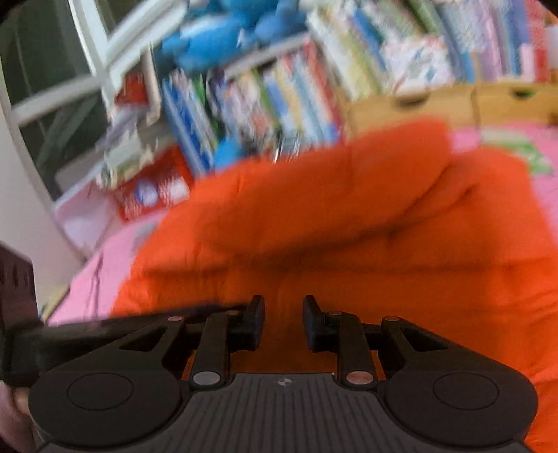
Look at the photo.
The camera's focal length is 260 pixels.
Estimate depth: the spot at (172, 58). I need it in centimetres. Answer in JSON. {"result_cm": 46.3}
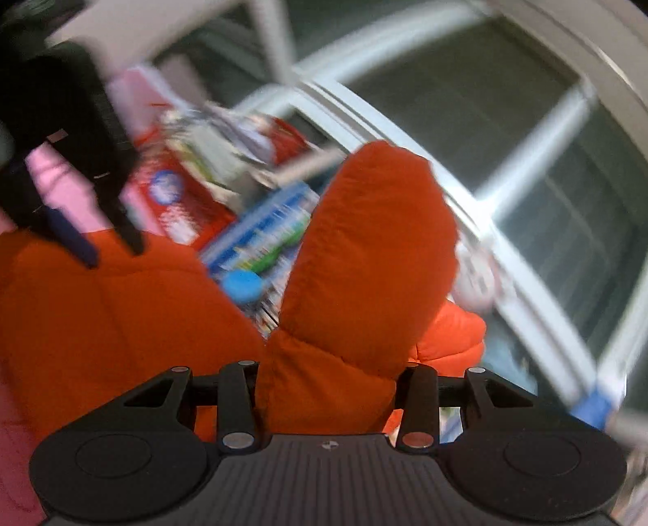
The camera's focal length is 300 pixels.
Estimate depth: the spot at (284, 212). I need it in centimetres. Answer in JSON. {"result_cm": 58.7}
